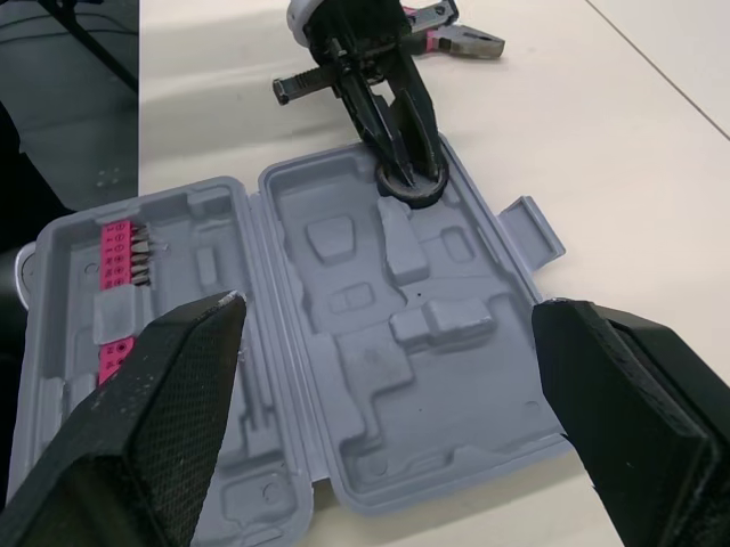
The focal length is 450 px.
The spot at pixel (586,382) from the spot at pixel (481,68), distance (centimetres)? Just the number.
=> 33.8
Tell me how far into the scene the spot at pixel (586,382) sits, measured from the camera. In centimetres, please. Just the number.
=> 7.7
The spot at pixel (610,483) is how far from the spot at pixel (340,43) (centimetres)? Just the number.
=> 24.2
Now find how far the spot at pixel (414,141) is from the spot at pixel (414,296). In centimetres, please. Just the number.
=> 9.6
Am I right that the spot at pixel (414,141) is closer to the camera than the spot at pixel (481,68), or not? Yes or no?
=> yes
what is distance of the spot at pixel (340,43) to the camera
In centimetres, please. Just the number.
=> 24.5
